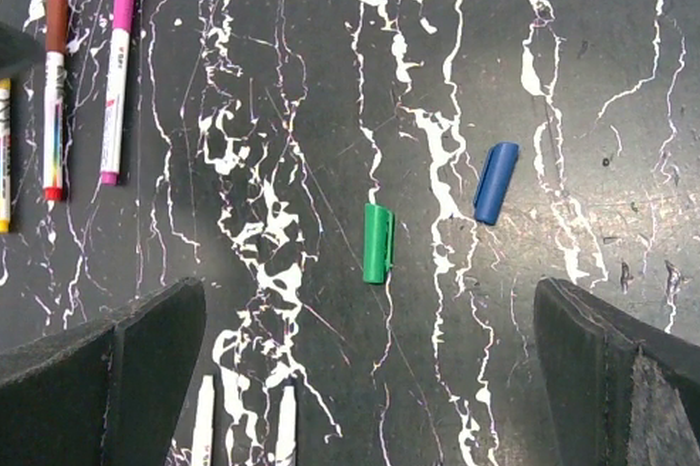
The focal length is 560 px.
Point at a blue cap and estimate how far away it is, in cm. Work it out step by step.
Pixel: (496, 182)
Endpoints: (481, 221), (507, 142)
Size in the image = sqrt((507 - 481)^2 + (221 - 142)^2) = 83 px
True size ≈ 4.2 cm
Depth = focal length * true size / size in the image = 560 * 4.2 / 83 = 28.3 cm
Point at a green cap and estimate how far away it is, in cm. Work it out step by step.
Pixel: (378, 243)
Endpoints: (377, 285), (379, 205)
Size in the image = sqrt((379 - 377)^2 + (285 - 205)^2) = 80 px
True size ≈ 4.2 cm
Depth = focal length * true size / size in the image = 560 * 4.2 / 80 = 29.4 cm
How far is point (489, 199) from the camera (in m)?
0.280
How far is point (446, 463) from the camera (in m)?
0.279
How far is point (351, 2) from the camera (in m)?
0.325
